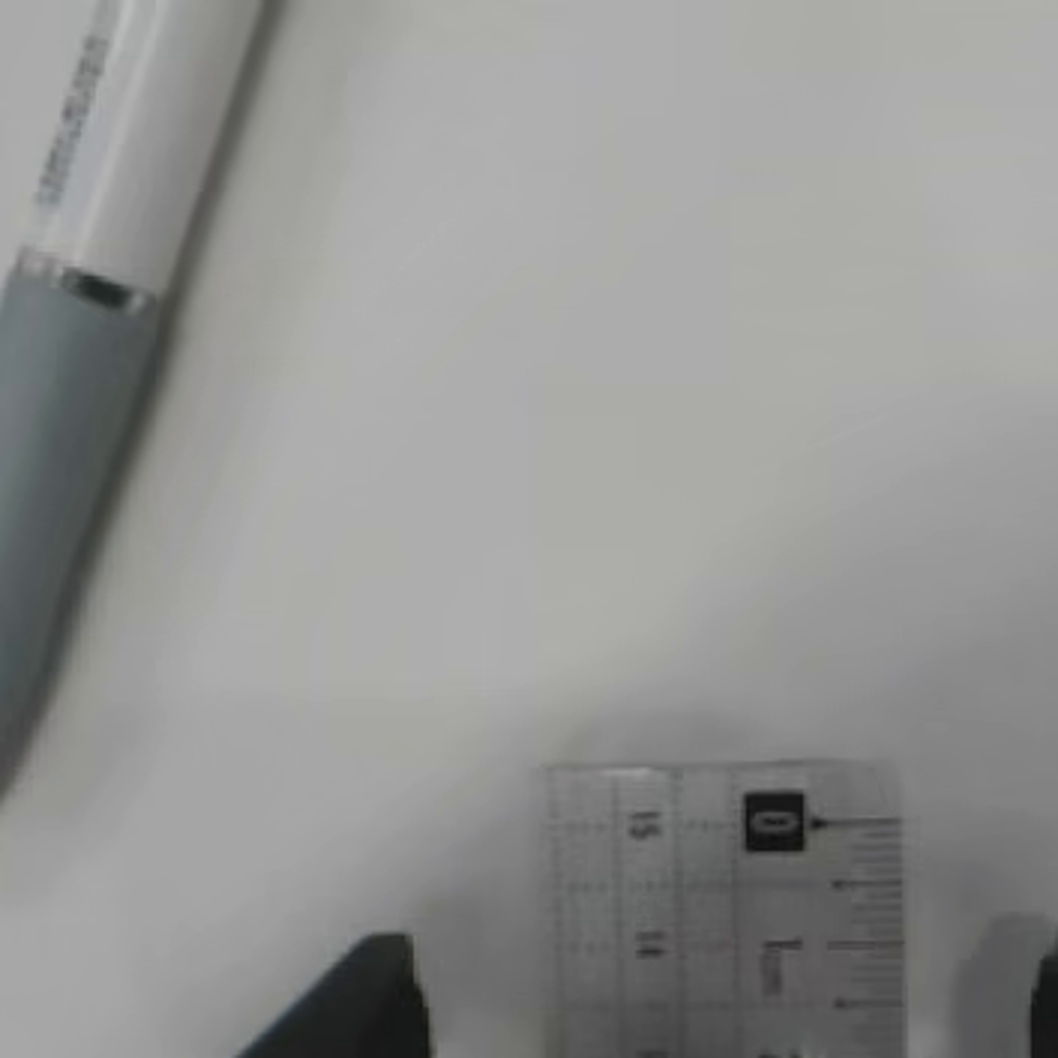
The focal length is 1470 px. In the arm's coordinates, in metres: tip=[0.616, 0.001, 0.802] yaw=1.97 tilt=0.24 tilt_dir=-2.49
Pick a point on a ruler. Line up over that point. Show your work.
Ruler: pixel (726, 900)
Where the gripper would land: (724, 960)
Offset right in the image: about 0.000 m
Offset up in the image: about 0.005 m
Image right, in the arm's axes = (cos(yaw), sin(yaw)) = (cos(1.97), sin(1.97)) = (-0.389, 0.921)
Image up, in the arm's axes = (-sin(yaw), cos(yaw)) = (-0.921, -0.389)
Move = offset right * image right + offset up * image up = 0.000 * (-0.389, 0.921) + 0.005 * (-0.921, -0.389) = (-0.005, -0.002) m
Target = tip + move = (0.616, 0.001) + (-0.005, -0.002) = (0.611, -0.001) m
Length of the move = sqrt((-0.005)^2 + (-0.002)^2) = 0.005 m
Lined up before the move (within 0.02 m)? 0.005 < 0.02, so yes
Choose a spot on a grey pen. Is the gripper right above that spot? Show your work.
Grey pen: pixel (61, 388)
Where the gripper would land: (724, 960)
Offset right in the image: about -0.054 m
Offset up in the image: about 0.047 m
Image right, in the arm's axes = (cos(yaw), sin(yaw)) = (cos(1.97), sin(1.97)) = (-0.389, 0.921)
Image up, in the arm's axes = (-sin(yaw), cos(yaw)) = (-0.921, -0.389)
Move = offset right * image right + offset up * image up = -0.054 * (-0.389, 0.921) + 0.047 * (-0.921, -0.389) = (-0.022, -0.068) m
Target = tip + move = (0.616, 0.001) + (-0.022, -0.068) = (0.594, -0.067) m
Length of the move = sqrt((-0.022)^2 + (-0.068)^2) = 0.071 m
Lined up (within 0.02 m)? 0.071 >= 0.02, so no
